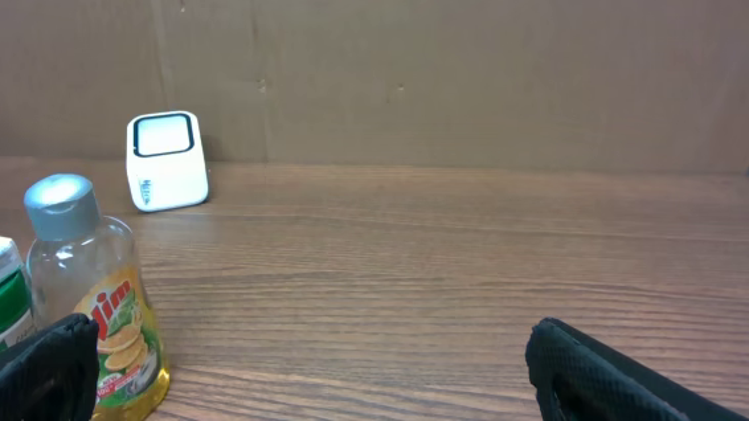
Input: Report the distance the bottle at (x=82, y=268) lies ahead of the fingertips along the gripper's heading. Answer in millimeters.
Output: approximately 114 millimeters
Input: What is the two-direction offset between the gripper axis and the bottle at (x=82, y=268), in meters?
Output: left: 0.129 meters, down: 0.065 meters
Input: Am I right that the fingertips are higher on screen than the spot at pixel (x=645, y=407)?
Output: yes
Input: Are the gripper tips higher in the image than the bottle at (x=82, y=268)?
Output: no
